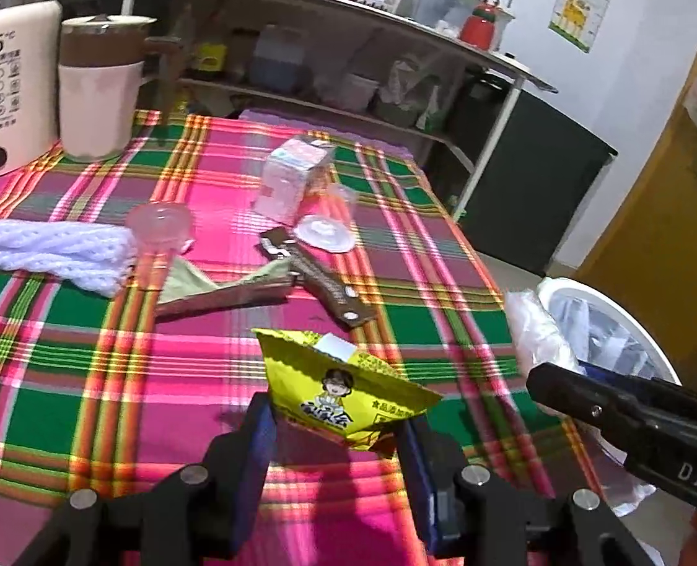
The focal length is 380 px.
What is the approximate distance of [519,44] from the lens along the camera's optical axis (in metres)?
1.127

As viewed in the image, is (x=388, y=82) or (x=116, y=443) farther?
(x=388, y=82)

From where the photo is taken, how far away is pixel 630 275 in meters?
1.266

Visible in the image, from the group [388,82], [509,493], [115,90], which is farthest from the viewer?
[388,82]

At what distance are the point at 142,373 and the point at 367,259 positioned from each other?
18.3 centimetres

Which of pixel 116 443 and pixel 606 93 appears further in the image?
pixel 606 93

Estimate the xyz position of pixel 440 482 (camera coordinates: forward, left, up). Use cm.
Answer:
(7.4, -2.1, -4.4)

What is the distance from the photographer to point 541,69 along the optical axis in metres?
1.183

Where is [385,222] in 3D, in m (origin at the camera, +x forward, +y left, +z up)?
(0.345, -0.033, 0.056)

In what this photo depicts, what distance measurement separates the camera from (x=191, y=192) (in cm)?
28.9

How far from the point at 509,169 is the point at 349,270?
1255 millimetres

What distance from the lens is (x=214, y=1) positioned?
842 millimetres

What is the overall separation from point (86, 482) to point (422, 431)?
0.434 feet

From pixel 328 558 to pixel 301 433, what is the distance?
6.0 cm

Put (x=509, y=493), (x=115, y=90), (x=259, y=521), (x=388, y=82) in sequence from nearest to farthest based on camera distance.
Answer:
(x=509, y=493) → (x=259, y=521) → (x=115, y=90) → (x=388, y=82)

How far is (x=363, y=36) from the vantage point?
1.102m

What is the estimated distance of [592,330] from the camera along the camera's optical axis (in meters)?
0.397

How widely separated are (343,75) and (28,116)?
1004 millimetres

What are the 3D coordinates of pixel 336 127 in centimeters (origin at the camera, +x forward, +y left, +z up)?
(113.8, 3.4, 49.1)

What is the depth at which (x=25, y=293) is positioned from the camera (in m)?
0.162

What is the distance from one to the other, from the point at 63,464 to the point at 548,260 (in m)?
1.733

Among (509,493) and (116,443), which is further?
(116,443)

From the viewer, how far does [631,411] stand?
106mm
